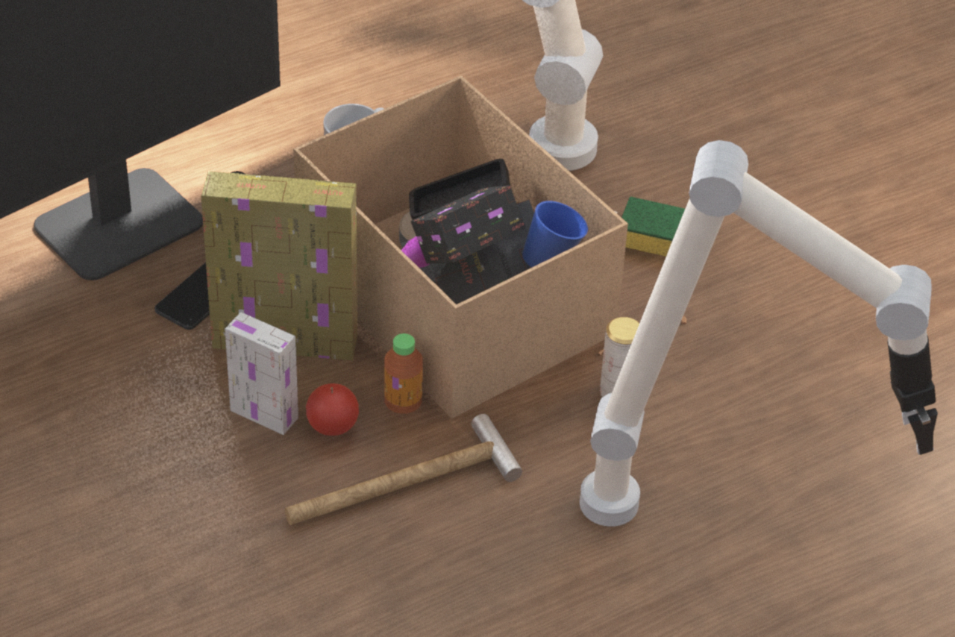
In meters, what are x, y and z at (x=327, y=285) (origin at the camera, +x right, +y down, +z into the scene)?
(-0.211, -0.047, 3.216)

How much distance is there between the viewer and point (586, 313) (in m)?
3.29

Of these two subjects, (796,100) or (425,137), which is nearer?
(425,137)

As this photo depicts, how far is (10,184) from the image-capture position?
3.30 m

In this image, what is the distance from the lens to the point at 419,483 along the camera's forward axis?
10.355ft

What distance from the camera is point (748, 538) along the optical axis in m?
3.10

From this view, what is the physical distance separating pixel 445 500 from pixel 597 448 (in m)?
0.25

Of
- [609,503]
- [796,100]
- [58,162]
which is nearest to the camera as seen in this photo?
[609,503]

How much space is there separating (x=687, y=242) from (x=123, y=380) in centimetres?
94.5

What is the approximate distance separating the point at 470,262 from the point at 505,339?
15.9 centimetres

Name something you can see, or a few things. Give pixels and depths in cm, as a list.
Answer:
- sponge (650, 225): 348.6 cm
- box (283, 258): 318.7 cm

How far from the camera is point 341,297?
3231 mm

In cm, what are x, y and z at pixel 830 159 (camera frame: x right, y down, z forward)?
(56.6, -25.4, 366.9)

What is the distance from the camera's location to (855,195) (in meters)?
3.61

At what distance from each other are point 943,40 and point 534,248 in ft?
3.42

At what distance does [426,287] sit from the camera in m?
3.14

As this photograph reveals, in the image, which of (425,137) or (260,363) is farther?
(425,137)

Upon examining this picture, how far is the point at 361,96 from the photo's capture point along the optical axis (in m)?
3.75
